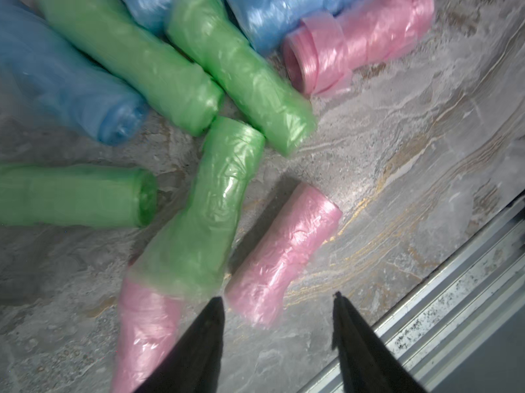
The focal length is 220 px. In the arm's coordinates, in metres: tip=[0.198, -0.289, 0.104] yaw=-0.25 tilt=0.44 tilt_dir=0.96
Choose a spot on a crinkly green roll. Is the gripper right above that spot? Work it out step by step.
Crinkly green roll: pixel (179, 265)
Spot straight below the gripper: (266, 257)
Error right in the image ≈ -0.056 m
Error up in the image ≈ 0.002 m
Image right, in the arm's axes = (cos(yaw), sin(yaw)) = (cos(-0.25), sin(-0.25)) = (0.969, -0.247)
Image up, in the arm's axes = (-sin(yaw), cos(yaw)) = (0.247, 0.969)
Move = error right × image right + error up × image up = -0.056 × (0.969, -0.247) + 0.002 × (0.247, 0.969) = (-0.054, 0.016) m
Target = tip + move = (0.198, -0.289) + (-0.054, 0.016) = (0.144, -0.273) m
Length of the move = √((-0.054)² + 0.016²) = 0.056 m
Lined up (within 0.02 m)? 0.056 ≥ 0.02, so no
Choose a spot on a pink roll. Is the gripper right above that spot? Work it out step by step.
Pink roll: pixel (304, 225)
Spot straight below the gripper: (266, 257)
Error right in the image ≈ 0.026 m
Error up in the image ≈ 0.021 m
Image right, in the arm's axes = (cos(yaw), sin(yaw)) = (cos(-0.25), sin(-0.25)) = (0.969, -0.247)
Image up, in the arm's axes = (-sin(yaw), cos(yaw)) = (0.247, 0.969)
Move = error right × image right + error up × image up = 0.026 × (0.969, -0.247) + 0.021 × (0.247, 0.969) = (0.030, 0.014) m
Target = tip + move = (0.198, -0.289) + (0.030, 0.014) = (0.228, -0.275) m
Length of the move = √(0.030² + 0.014²) = 0.033 m
Lined up (within 0.02 m)? 0.033 ≥ 0.02, so no
